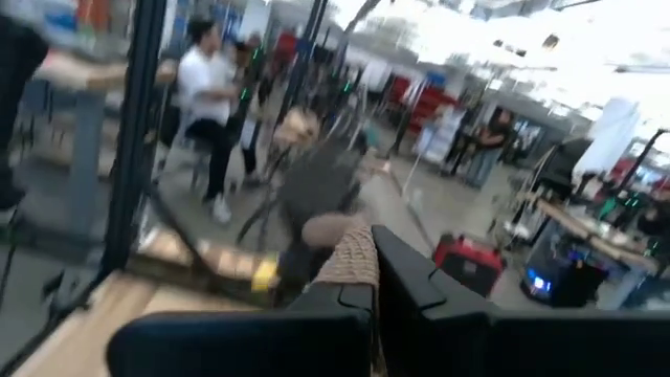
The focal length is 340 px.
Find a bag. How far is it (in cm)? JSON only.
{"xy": [468, 260], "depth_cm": 254.0}
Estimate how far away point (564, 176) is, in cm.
343.8
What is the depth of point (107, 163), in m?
1.30
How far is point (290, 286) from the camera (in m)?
0.74
